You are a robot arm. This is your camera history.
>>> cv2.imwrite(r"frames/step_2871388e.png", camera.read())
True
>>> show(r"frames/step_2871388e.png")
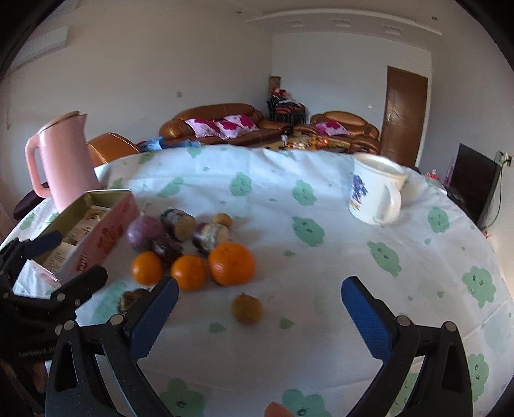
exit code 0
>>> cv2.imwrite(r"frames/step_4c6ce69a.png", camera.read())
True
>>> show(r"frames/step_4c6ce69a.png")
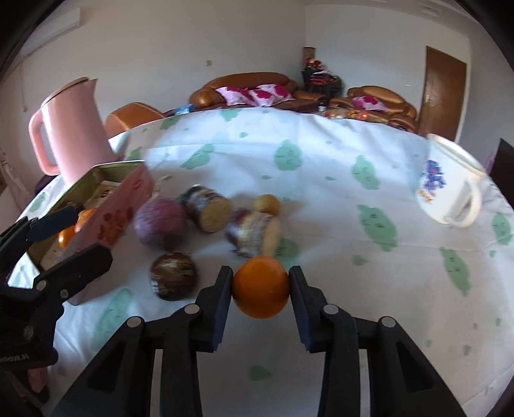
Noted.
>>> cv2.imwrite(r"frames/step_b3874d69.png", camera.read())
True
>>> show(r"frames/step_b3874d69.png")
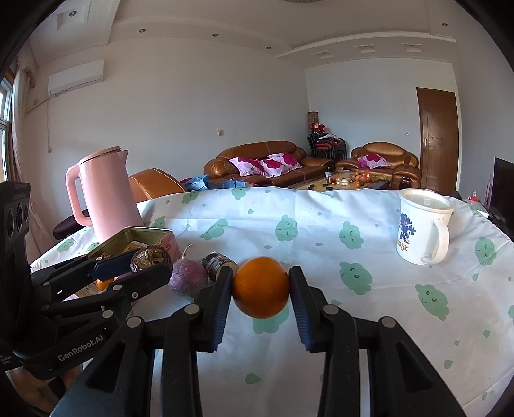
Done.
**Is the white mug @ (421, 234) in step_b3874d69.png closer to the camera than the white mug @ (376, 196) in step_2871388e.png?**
yes

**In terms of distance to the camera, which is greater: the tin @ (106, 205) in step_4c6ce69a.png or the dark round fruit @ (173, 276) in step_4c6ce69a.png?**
the tin

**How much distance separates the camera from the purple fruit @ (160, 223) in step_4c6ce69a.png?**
146 mm

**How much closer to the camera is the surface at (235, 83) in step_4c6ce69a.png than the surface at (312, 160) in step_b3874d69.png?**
1098 mm

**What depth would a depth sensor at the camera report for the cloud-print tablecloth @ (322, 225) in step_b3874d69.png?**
358 mm

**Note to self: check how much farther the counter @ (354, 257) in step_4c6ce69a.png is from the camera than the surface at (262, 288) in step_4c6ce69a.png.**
55 mm

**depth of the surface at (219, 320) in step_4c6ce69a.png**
78 mm

